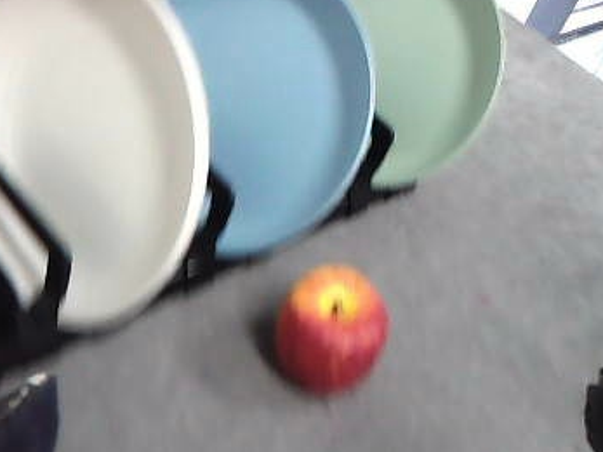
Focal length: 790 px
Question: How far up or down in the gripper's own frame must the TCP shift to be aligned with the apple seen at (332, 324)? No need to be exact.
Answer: 0.14 metres down.

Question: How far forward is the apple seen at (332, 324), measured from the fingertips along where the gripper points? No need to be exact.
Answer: 0.31 metres.

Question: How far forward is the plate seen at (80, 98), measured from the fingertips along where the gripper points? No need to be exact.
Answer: 0.37 metres.

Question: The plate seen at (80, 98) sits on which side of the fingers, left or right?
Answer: Left.

